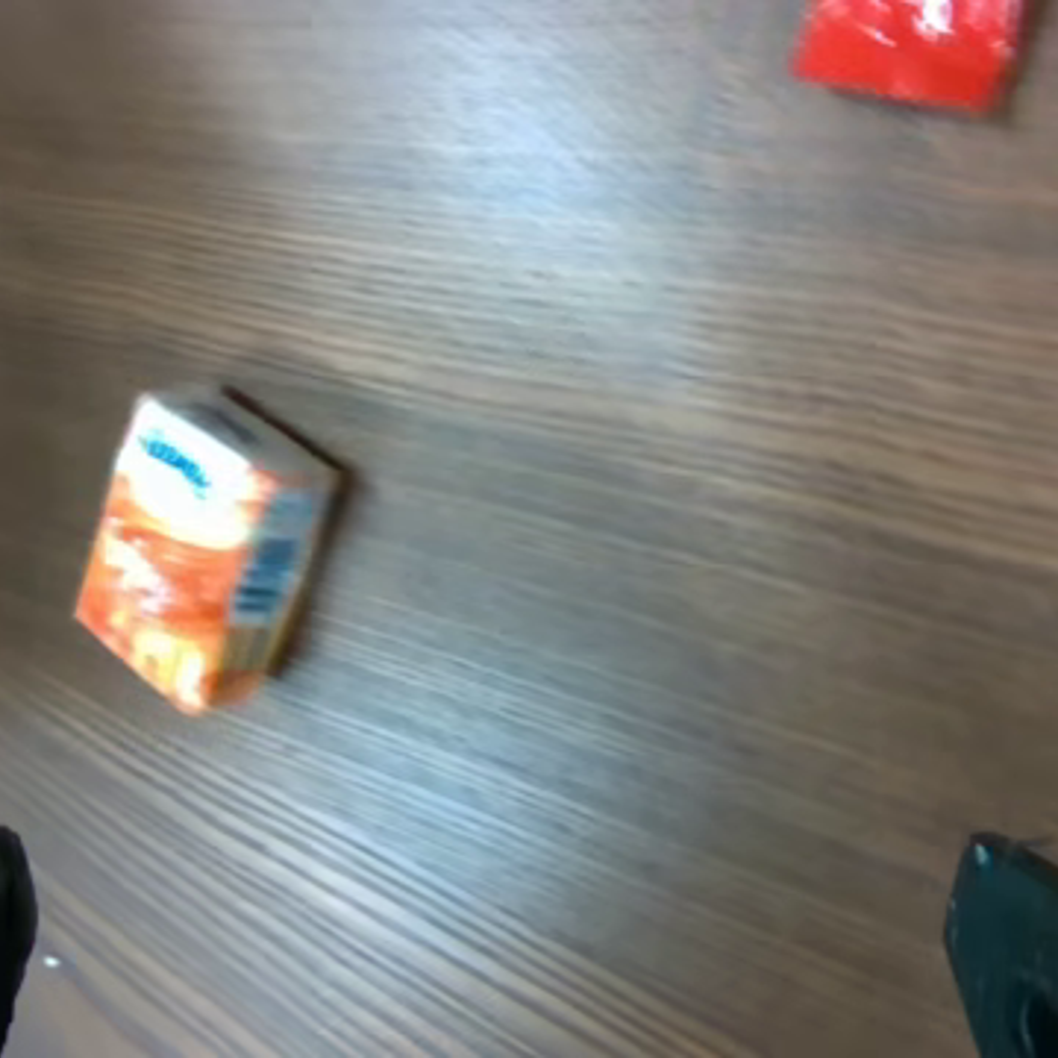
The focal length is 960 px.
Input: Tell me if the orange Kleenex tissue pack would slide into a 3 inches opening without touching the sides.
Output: yes
